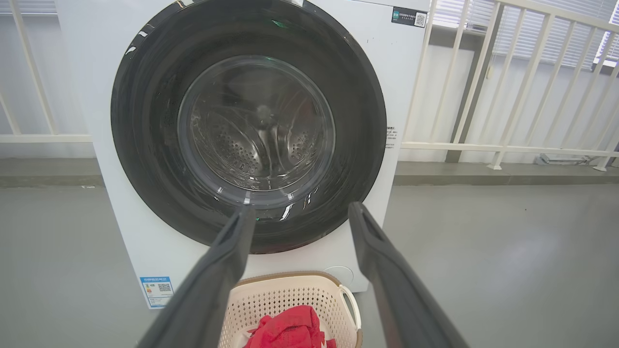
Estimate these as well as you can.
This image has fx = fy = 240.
**In the actual world, pixel (x=138, y=110) is how far from pixel (x=138, y=329)? [millimeters]**
Just about 551 mm.

**What's the depth of pixel (x=294, y=162) in this frame? [millimeters]**
About 529 mm.

**Find the distance between pixel (x=464, y=214) and the camera. [millimeters]**
That's 1228 mm.

**Quick sanity check: pixel (x=117, y=293) more than 1000 mm out from the camera? Answer yes or no.**
no

